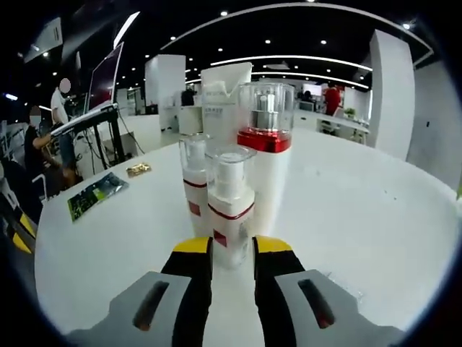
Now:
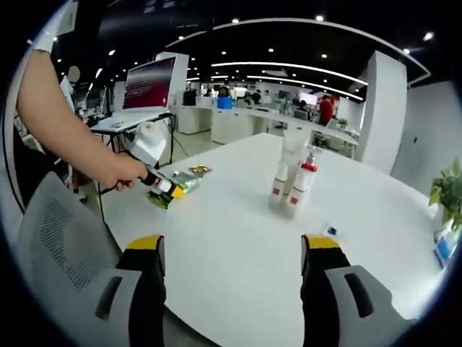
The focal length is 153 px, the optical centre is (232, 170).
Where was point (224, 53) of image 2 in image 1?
[220, 50]
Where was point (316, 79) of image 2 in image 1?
[319, 69]
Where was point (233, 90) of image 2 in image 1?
hidden
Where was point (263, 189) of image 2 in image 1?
hidden
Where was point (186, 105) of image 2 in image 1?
[185, 106]
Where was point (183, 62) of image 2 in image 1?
[180, 63]
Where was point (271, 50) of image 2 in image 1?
[268, 41]
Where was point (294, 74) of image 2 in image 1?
[296, 66]
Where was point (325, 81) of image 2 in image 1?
[328, 71]
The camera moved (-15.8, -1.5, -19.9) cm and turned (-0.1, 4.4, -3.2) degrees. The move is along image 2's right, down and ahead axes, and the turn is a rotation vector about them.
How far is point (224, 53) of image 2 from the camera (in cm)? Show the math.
Match in image 1: (220, 50)
Lens distortion: too large to triangulate
Depth ≈ 382.4 cm
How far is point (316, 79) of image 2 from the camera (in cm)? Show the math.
Match in image 1: (319, 69)
Lens distortion: too large to triangulate
Depth ≈ 439.2 cm
